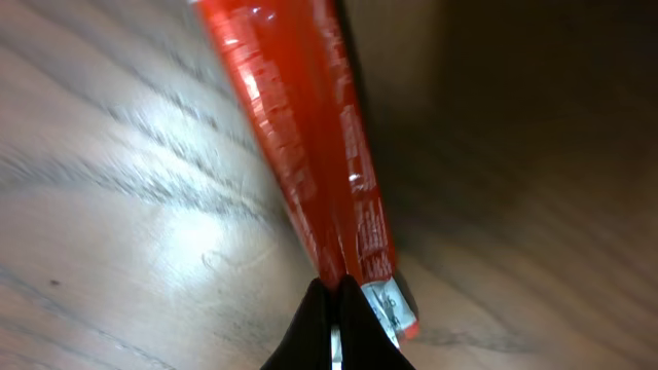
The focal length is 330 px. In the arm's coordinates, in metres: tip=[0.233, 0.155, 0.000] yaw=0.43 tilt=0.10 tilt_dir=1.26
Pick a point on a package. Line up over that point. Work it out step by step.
Package: pixel (275, 36)
Spot straight below the gripper: (323, 279)
Error right in the picture ≈ -0.011 m
Error up in the picture ≈ 0.071 m
Picture right, in the arm's axes = (cos(yaw), sin(yaw)) = (cos(0.43), sin(0.43)) = (0.909, 0.417)
Picture up, in the arm's axes = (-sin(yaw), cos(yaw)) = (-0.417, 0.909)
Move = error right × picture right + error up × picture up = -0.011 × (0.909, 0.417) + 0.071 × (-0.417, 0.909) = (-0.040, 0.060) m
Goal = tip + move = (0.233, 0.155) + (-0.040, 0.060) = (0.193, 0.215) m
Length of the move = √((-0.040)² + 0.060²) = 0.072 m
Already lined up (within 0.02 m)? 0.072 ≥ 0.02, so no
